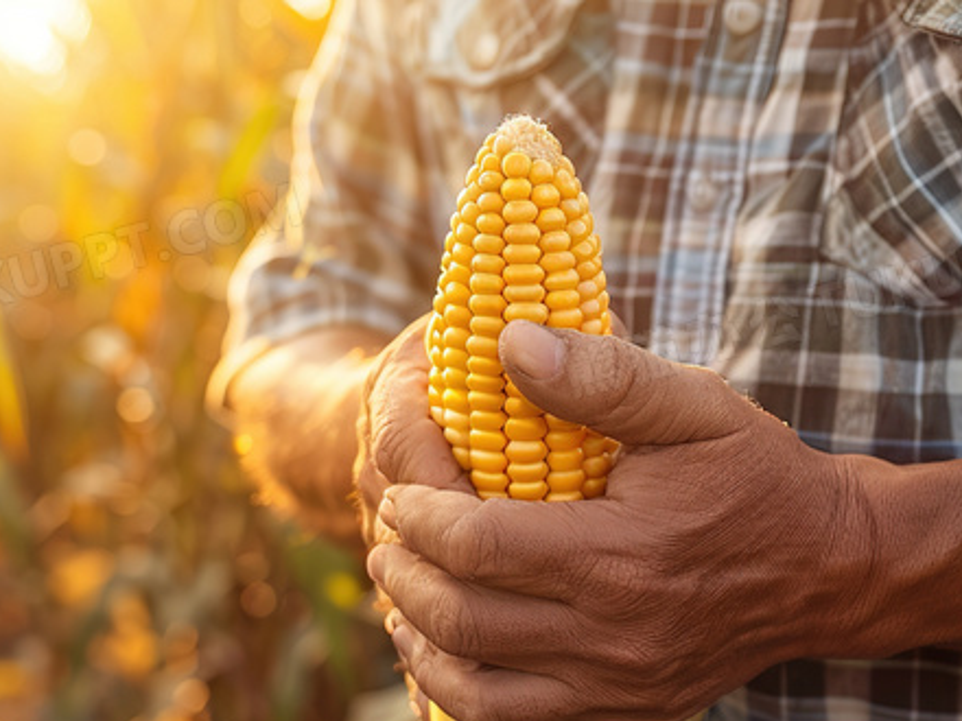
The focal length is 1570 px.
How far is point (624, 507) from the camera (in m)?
0.47
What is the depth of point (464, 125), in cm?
62.9
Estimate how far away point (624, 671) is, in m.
0.48
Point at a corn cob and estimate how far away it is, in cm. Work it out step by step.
Pixel: (514, 282)
Edges: (514, 497), (519, 116)
Apparent span = sqrt((519 - 514)^2 + (497 - 116)^2) = 381 px
True span: about 11.5 cm
Depth = focal length * true span / apparent span = 1570 * 11.5 / 381 = 47.4 cm
